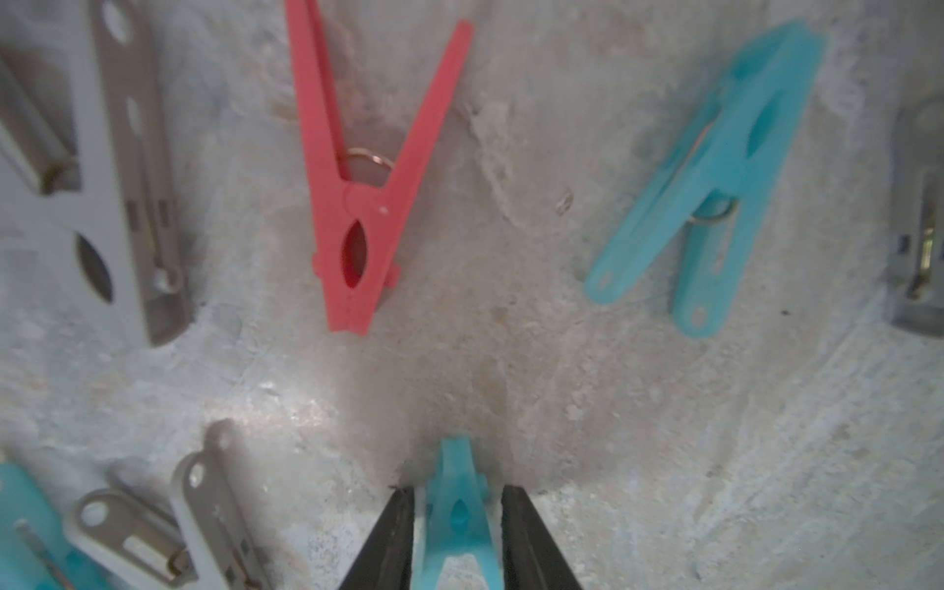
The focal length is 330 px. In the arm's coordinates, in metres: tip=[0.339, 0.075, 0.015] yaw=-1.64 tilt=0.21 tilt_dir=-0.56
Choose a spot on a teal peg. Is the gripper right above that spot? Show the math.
Teal peg: at (460, 515)
Going straight down, the gripper lands at: (459, 501)
Error right in the picture: about -0.001 m
Error up in the picture: about 0.006 m, after correcting for the viewing angle (in raw pixels, the point is below the landing spot)
Picture right, in the arm's axes = (cos(yaw), sin(yaw)) = (cos(-1.64), sin(-1.64)) = (-0.069, -0.998)
Picture up, in the arm's axes = (-sin(yaw), cos(yaw)) = (0.998, -0.069)
Move = error right * picture right + error up * picture up = -0.001 * (-0.069, -0.998) + 0.006 * (0.998, -0.069) = (0.006, 0.001) m
Goal = tip + move = (0.339, 0.075) + (0.006, 0.001) = (0.345, 0.076) m
Length of the move = sqrt(0.006^2 + 0.001^2) = 0.006 m
Lined up (within 0.02 m)? 0.006 < 0.02, so yes
